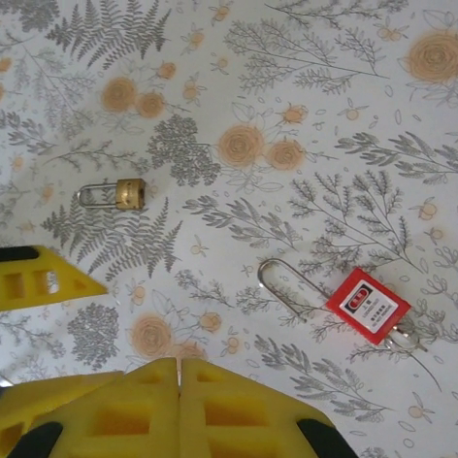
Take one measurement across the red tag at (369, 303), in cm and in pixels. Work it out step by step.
True size: about 3.8 cm
Opposite edges: (351, 326), (383, 286)
Size in pixels = sqrt((383 - 351)^2 + (326 - 286)^2) = 51 px
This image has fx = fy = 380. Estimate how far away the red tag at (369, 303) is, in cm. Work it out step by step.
Distance = focal length * true size / size in pixels = 380 * 3.8 / 51 = 28.3 cm
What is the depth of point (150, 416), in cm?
7.0
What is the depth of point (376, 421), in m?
0.282
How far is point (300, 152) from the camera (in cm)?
33.2
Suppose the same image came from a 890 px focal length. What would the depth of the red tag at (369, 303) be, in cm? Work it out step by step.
Distance = focal length * true size / size in pixels = 890 * 3.8 / 51 = 66.3 cm
